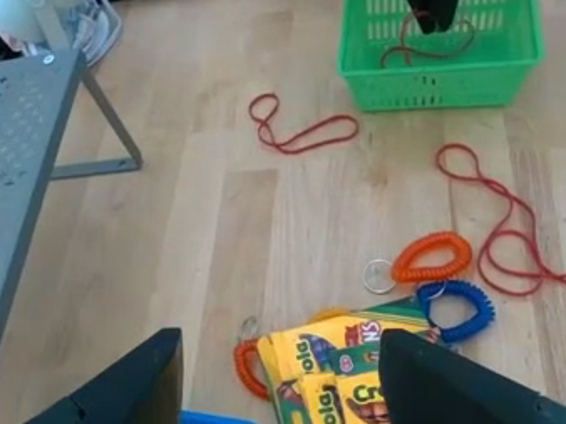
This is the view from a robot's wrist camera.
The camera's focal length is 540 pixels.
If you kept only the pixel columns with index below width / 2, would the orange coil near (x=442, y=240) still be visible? No.
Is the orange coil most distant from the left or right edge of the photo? Left.
